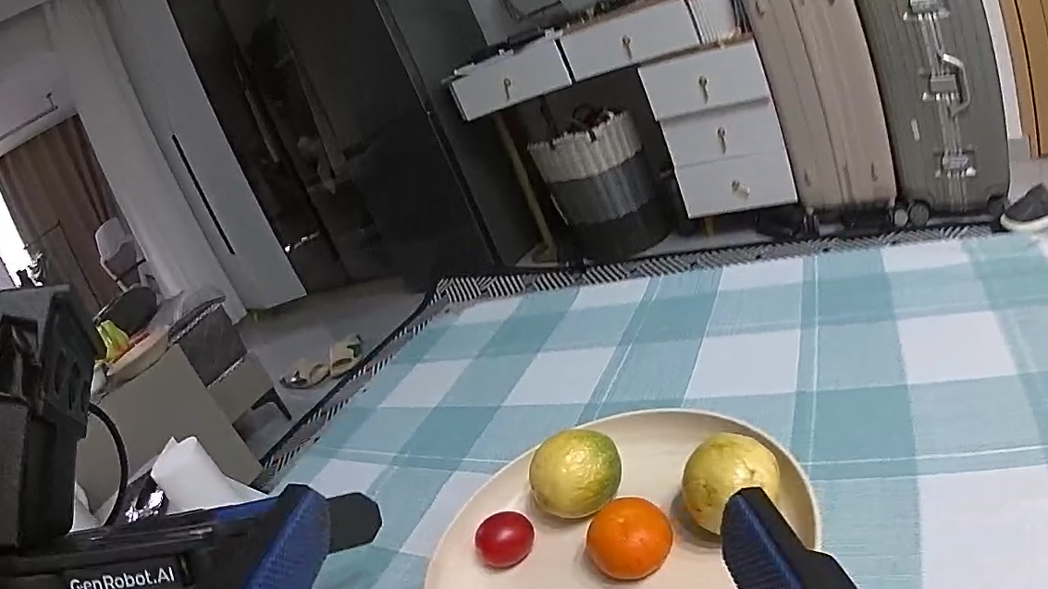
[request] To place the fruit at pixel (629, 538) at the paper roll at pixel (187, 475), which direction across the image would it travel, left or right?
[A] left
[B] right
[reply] A
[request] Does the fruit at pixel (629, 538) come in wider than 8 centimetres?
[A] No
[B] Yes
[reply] A
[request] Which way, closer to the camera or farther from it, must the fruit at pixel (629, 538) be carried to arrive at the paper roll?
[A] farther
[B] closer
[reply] A
